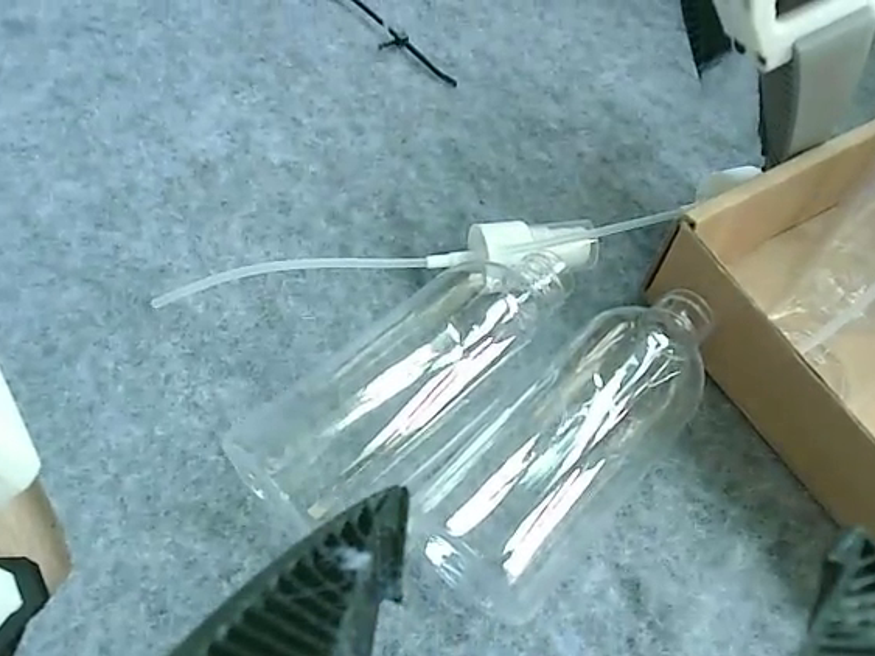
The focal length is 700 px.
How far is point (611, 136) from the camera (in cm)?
28.6
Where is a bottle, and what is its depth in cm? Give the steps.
Location: (510, 516)
Edge pixels: (440, 592), (696, 295)
Size in the image = √((696 - 440)² + (592 - 295)²) = 392 px
Physical size ≈ 11.9 cm
Distance from the camera = focal length × physical size / size in the image = 700 × 11.9 / 392 = 21.2 cm
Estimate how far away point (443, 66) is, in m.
0.298
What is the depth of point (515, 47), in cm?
30.9
